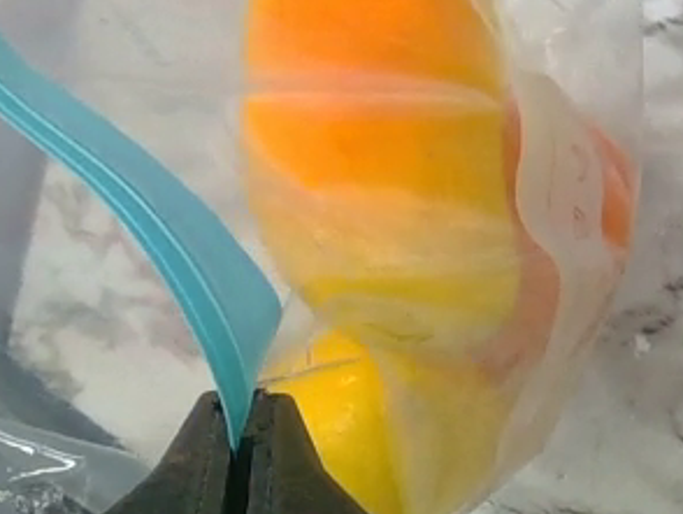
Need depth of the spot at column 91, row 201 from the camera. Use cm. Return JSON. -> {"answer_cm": 63.8}
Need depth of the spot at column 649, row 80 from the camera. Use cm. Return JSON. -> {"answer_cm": 37.1}
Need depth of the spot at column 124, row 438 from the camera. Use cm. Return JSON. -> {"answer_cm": 58.4}
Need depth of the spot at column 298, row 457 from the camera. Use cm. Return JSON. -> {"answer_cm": 10.9}
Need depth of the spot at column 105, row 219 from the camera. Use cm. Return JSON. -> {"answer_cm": 62.1}
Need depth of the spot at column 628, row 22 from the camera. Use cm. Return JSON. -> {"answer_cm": 37.5}
